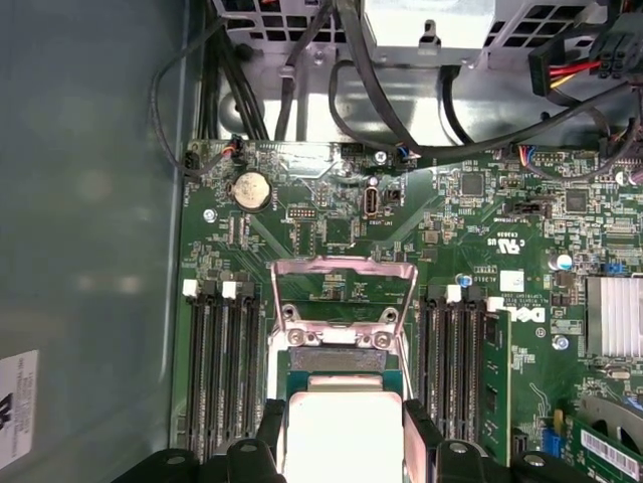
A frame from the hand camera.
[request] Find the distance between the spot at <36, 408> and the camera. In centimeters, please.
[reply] 11.9
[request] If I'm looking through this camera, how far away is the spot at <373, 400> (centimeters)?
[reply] 14.2
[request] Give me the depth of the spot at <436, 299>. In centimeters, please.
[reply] 21.1
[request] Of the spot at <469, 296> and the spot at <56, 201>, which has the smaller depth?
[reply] spot at <56, 201>
